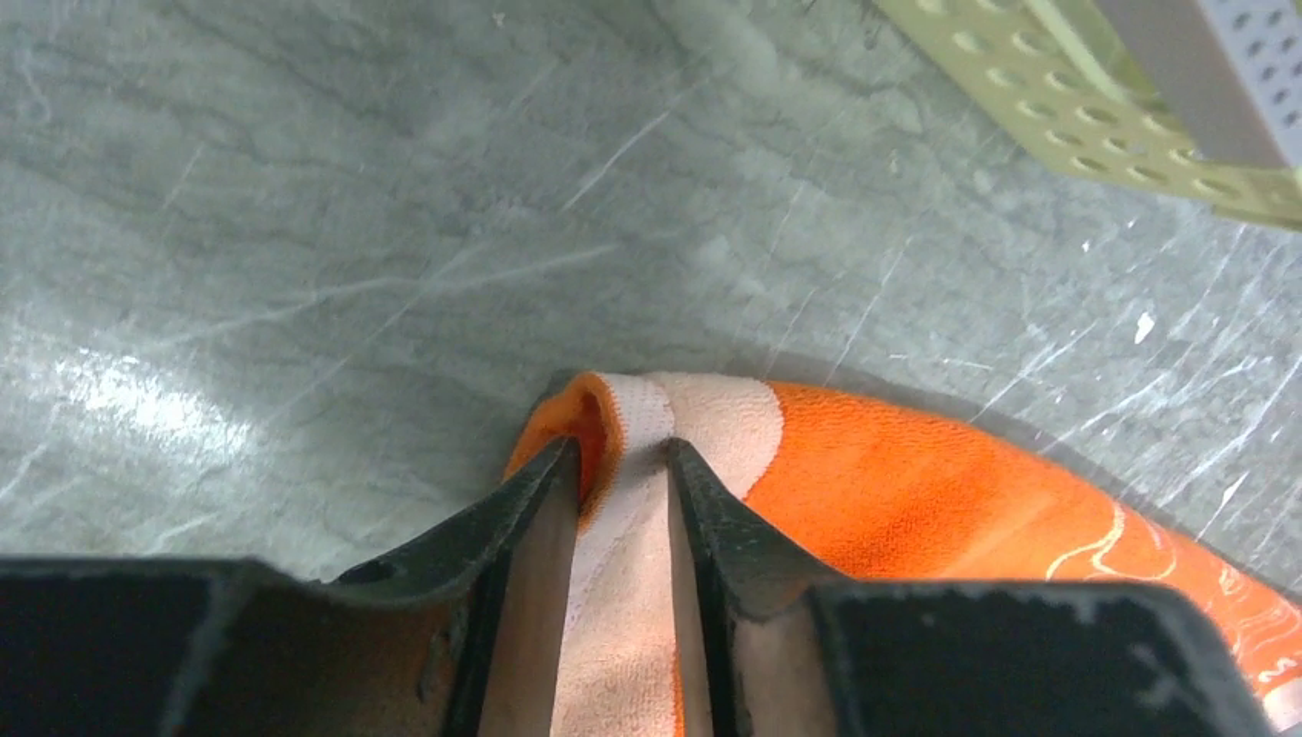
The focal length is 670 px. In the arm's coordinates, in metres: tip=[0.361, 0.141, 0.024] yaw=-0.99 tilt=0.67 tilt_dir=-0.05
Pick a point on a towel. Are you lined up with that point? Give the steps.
Towel: pixel (902, 495)
Where the gripper would land if lowered straight down: (621, 450)
Gap right in the picture ≈ 0.096 m
Gap up in the picture ≈ -0.039 m
Picture right, in the arm's axes = (cos(yaw), sin(yaw)) = (cos(-0.99), sin(-0.99)) = (0.549, -0.836)
Picture up, in the arm's axes = (-sin(yaw), cos(yaw)) = (0.836, 0.549)
Move = gap right × picture right + gap up × picture up = 0.096 × (0.549, -0.836) + (-0.039) × (0.836, 0.549) = (0.020, -0.102) m
New position = tip + move = (0.361, 0.141) + (0.020, -0.102) = (0.381, 0.039) m
Length of the move = √(0.020² + (-0.102)²) = 0.104 m
Lined up (within 0.02 m)? 0.104 ≥ 0.02, so no
